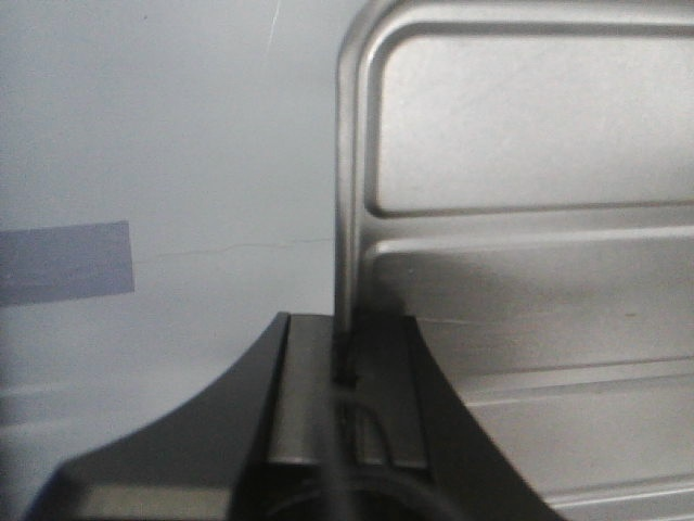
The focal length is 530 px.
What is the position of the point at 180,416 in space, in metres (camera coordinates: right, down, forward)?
(-0.021, 0.025, 0.074)

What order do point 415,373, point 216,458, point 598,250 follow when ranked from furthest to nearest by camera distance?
point 598,250, point 415,373, point 216,458

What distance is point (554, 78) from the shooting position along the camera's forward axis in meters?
0.106

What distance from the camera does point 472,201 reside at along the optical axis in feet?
0.366

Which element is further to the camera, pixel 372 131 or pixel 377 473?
pixel 372 131

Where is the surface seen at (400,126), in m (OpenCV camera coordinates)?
(0.013, -0.021, 0.104)

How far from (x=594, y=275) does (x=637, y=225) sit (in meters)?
0.014

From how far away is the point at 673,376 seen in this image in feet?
0.468

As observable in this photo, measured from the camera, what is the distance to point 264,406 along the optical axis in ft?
0.259

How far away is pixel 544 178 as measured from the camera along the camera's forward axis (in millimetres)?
113

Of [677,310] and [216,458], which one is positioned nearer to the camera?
[216,458]

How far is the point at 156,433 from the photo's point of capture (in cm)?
6.9

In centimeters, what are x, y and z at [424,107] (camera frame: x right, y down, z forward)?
(1.7, -2.5, 10.3)

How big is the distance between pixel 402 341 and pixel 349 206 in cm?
2.8

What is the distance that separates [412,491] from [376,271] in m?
0.049

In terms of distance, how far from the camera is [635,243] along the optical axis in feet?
0.401

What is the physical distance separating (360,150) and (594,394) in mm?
94

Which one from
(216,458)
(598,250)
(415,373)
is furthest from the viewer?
(598,250)

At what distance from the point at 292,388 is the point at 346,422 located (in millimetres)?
12

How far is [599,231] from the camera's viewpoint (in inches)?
4.68

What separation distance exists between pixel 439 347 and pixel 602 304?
4.1 centimetres

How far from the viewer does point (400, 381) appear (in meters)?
0.090
